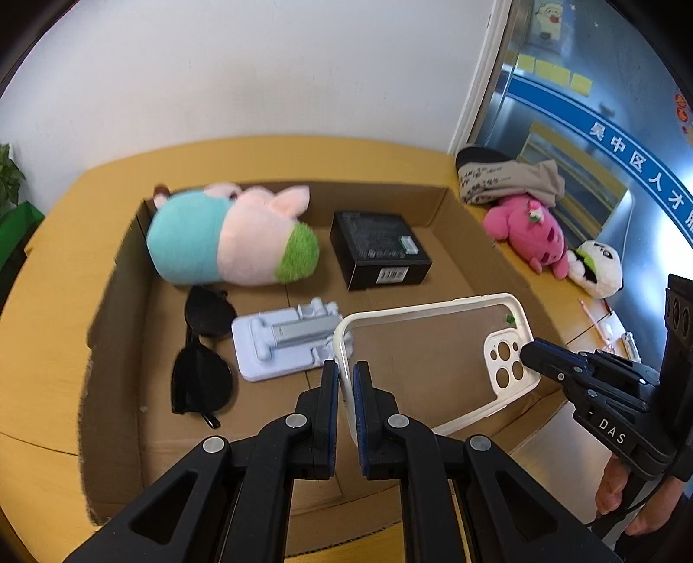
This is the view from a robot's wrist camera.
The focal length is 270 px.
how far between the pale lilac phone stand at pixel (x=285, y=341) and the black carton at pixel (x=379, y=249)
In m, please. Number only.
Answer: 0.150
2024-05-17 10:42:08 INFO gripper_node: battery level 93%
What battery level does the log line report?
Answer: The log line reports a battery level of 93%.
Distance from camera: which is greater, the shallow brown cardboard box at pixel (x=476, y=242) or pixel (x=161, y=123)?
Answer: pixel (x=161, y=123)
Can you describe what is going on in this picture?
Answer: Black gripper jaws are reaching over an open container that holds several everyday items, and a clear phone case with a white rim is at their tips. On the right, a person's hand holds another black gripper that is also at the case. A few soft toys sit off to the side near a glass panel with Chinese writing on it.
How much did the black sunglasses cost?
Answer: The photo doesn't show what the sunglasses cost, so I can't tell.
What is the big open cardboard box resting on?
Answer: The cardboard box is resting on a yellow wooden table.
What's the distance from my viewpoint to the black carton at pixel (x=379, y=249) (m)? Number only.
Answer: 0.301
